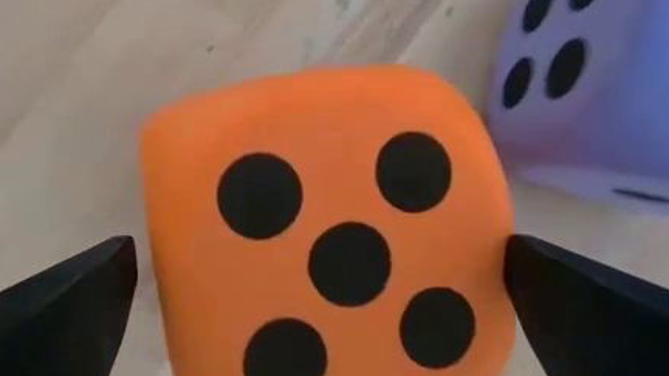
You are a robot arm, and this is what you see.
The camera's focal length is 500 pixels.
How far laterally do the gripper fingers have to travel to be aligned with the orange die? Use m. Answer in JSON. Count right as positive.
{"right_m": 0.001}
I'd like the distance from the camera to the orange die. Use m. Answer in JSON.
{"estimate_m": 0.100}
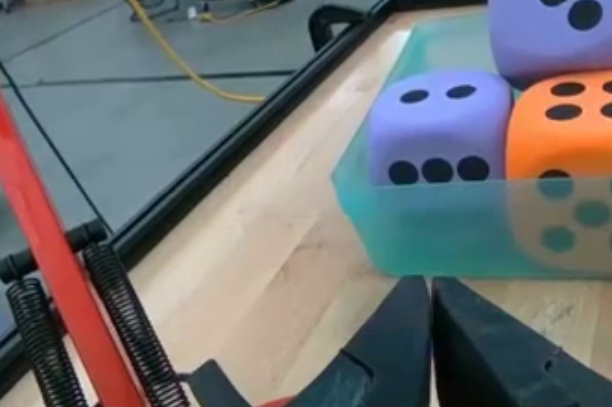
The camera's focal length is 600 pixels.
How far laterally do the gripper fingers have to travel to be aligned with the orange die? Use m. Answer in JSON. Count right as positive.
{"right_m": 0.091}
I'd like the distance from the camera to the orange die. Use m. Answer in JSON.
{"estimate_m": 0.269}
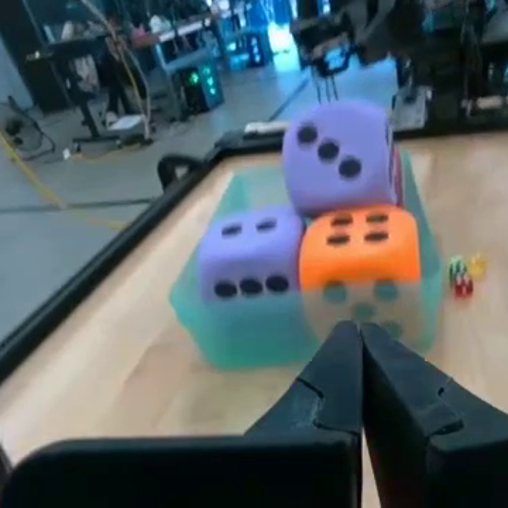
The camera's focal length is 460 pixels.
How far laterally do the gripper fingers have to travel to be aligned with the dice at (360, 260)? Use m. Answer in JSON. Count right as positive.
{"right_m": 0.017}
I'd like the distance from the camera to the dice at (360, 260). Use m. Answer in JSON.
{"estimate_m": 0.287}
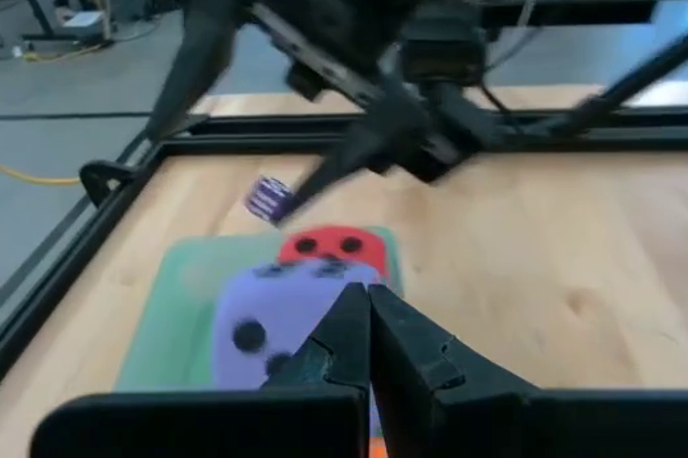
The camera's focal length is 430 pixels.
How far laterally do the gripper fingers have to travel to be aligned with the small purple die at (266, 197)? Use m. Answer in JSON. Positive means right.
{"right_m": -0.036}
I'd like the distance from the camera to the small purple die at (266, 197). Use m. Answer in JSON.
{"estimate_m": 0.185}
